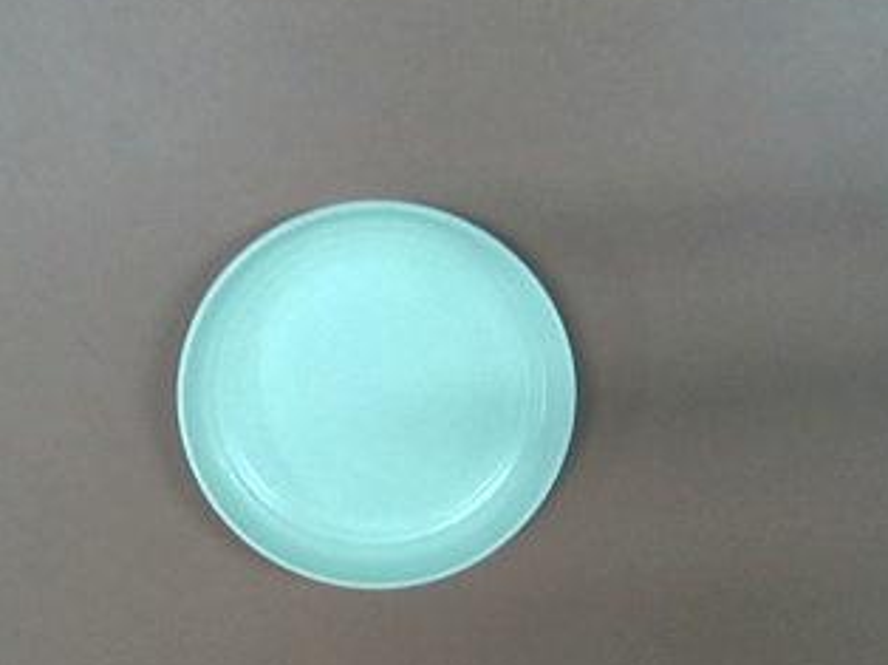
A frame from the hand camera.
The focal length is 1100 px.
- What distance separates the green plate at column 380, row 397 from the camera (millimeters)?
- 565 mm, roughly.
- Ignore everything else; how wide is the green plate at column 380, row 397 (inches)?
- Best guess: 7.9 in.
